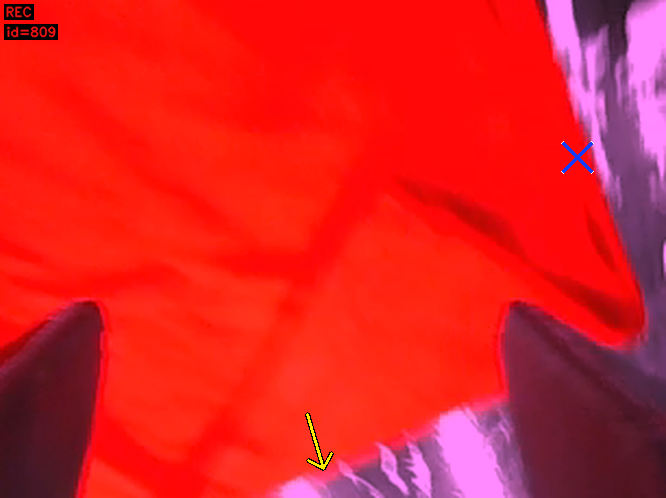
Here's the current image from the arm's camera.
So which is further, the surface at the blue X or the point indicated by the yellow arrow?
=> The point indicated by the yellow arrow
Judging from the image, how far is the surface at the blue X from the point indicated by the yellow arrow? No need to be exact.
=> 15 cm
